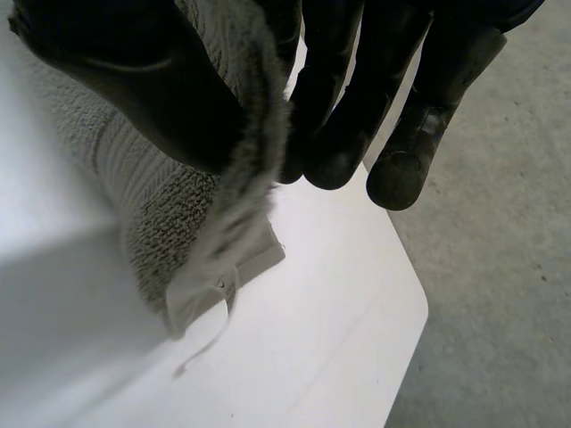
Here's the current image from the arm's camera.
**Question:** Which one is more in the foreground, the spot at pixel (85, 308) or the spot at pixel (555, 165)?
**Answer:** spot at pixel (85, 308)

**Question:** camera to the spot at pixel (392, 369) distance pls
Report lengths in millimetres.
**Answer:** 529

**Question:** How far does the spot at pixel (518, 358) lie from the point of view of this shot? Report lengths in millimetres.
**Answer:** 674

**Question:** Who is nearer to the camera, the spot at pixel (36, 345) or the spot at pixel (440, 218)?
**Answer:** spot at pixel (36, 345)

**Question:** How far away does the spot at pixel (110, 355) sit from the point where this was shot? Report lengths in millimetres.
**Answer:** 246

